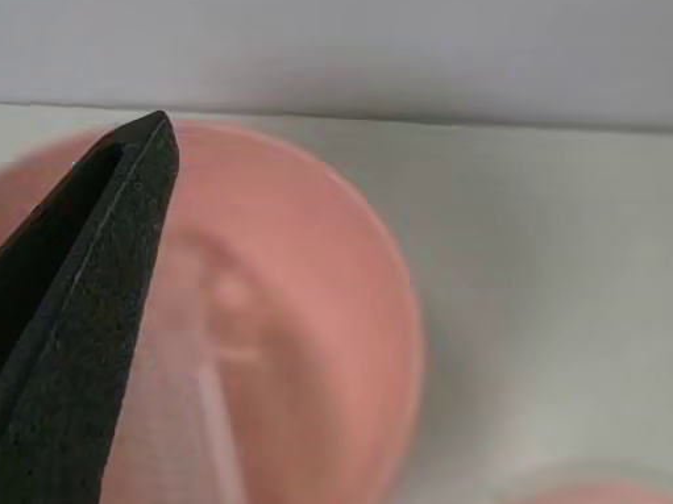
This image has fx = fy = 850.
1. Which is at a greater distance from the camera, the empty tube @ [207, 436] or the surface at [582, 101]? Tell me briefly.
Farther: the surface at [582, 101]
2. For the log: distance between the empty tube @ [207, 436] and the surface at [286, 390]? Tell me briefly.
Approximately 3.9 cm.
3. What's the depth of the pink bowl @ [345, 317] in this frame? Answer in a sentence.
It's 27.6 cm away.
